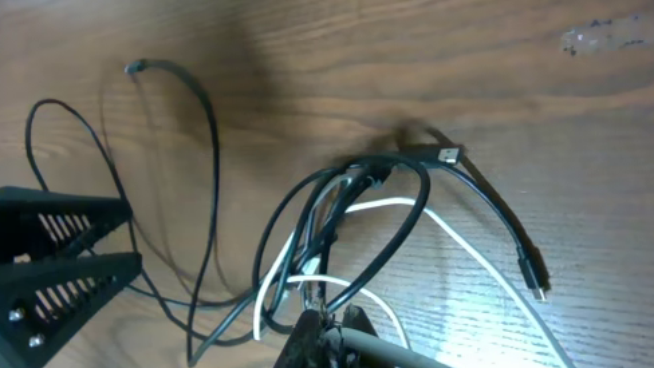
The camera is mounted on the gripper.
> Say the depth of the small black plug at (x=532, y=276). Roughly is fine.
25 cm
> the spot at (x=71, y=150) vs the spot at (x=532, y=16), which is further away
the spot at (x=71, y=150)
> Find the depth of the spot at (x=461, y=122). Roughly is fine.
27 cm
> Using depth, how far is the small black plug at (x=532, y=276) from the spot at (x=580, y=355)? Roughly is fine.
5 cm
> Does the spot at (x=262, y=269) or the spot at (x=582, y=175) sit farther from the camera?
the spot at (x=262, y=269)
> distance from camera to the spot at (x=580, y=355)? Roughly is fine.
24 cm
